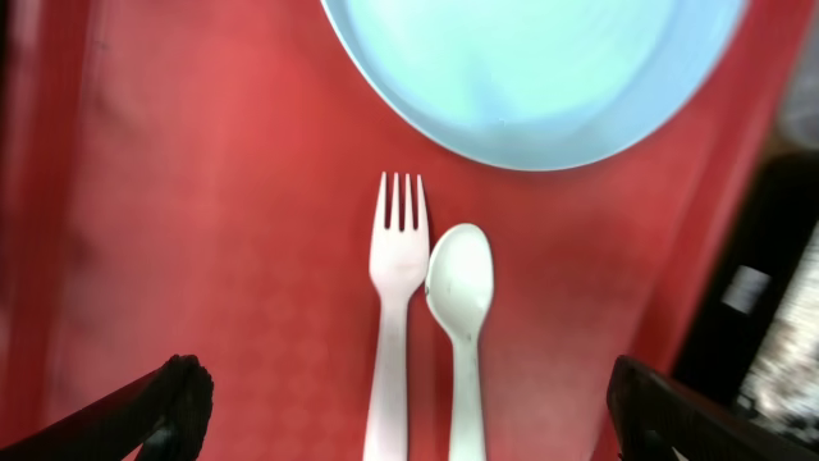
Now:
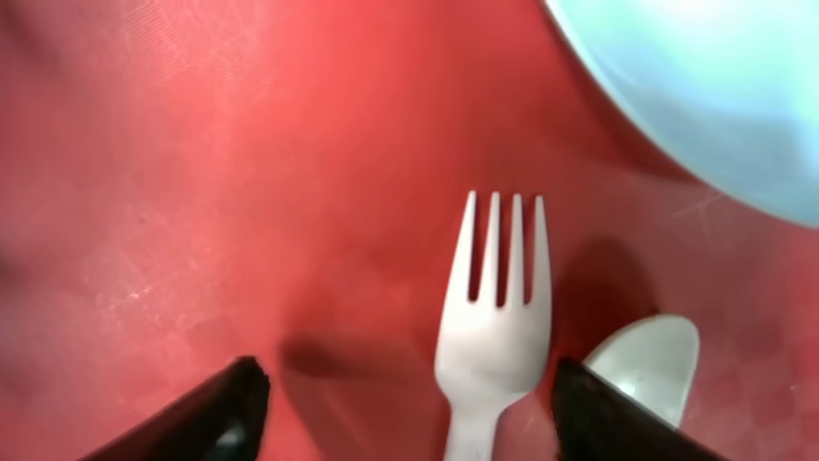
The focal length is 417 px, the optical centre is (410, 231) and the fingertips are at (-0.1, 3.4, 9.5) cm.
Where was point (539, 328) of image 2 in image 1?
[425, 240]
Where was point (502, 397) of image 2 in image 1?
[409, 281]
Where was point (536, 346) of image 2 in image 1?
[425, 250]
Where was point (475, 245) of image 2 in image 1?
[387, 199]
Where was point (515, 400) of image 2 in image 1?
[418, 284]
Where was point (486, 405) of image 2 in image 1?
[401, 287]
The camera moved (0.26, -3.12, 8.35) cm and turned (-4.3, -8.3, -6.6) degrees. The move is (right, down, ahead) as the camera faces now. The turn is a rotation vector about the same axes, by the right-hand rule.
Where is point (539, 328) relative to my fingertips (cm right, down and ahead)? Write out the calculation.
Same point in image 1: (425, 240)
Lens distortion: small
With the camera's turn undone = (425, 240) rotated by (4.3, 8.3, 6.6) degrees = (487, 214)
Disparity in y = 214 − 328 = -114 px
Pixels from centre = 214 − 231 = -17 px
Depth = (focal length × move down − pixels from centre × move ahead) ÷ disparity = (417 × (-3.12) − (-17) × 8.35) ÷ (-114) = (-1301.04 − (-141.95)) ÷ (-114) = -1159.09 ÷ (-114) = 10.2 cm
Right of the camera = (x − centre x) × depth ÷ focal length = (539 − 410) × 10.2 ÷ 417 = 3.2 cm
Down from the camera = (y − centre y) × depth ÷ focal length = (328 − 231) × 10.2 ÷ 417 = 2.4 cm
From the fingertips = (right, down, depth) − fingertips = (3.2, 2.4, 10.2) − (-0.1, 3.4, 9.5) = (3.3, -1.0, 0.7) cm
Is that point where the fingertips would close? maybe
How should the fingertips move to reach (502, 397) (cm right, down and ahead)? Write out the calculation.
Same point in image 1: (409, 281)
Lens distortion: small
With the camera's turn undone = (409, 281) rotated by (4.3, 8.3, 6.6) degrees = (466, 253)
Disparity in y = 253 − 397 = -144 px
Pixels from centre = 253 − 231 = 22 px
Depth = (focal length × move down − pixels from centre × move ahead) ÷ disparity = (417 × (-3.12) − 22 × 8.35) ÷ (-144) = (-1301.04 − 183.7) ÷ (-144) = -1484.74 ÷ (-144) = 10.3 cm
Right of the camera = (x − centre x) × depth ÷ focal length = (502 − 410) × 10.3 ÷ 417 = 2.3 cm
Down from the camera = (y − centre y) × depth ÷ focal length = (397 − 231) × 10.3 ÷ 417 = 4.1 cm
From the fingertips = (right, down, depth) − fingertips = (2.3, 4.1, 10.3) − (-0.1, 3.4, 9.5) = (2.4, 0.7, 0.8) cm
Is that point where the fingertips would close? maybe
